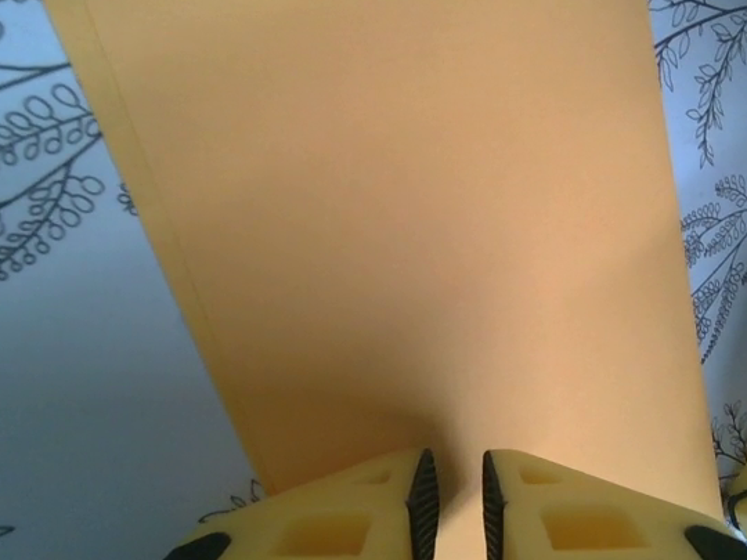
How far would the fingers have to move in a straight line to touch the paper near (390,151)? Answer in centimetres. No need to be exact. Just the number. 6
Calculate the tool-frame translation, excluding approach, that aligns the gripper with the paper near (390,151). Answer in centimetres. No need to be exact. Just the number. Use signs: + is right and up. [-1, 5]
